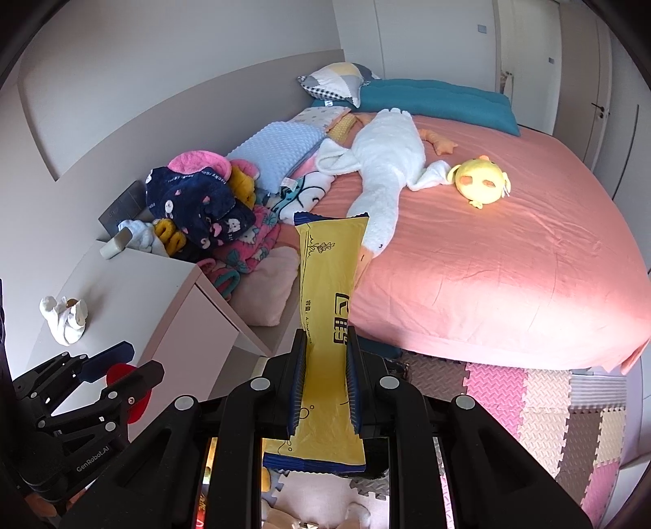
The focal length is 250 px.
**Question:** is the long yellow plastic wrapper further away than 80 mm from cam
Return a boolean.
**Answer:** true

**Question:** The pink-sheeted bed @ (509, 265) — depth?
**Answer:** 547 mm

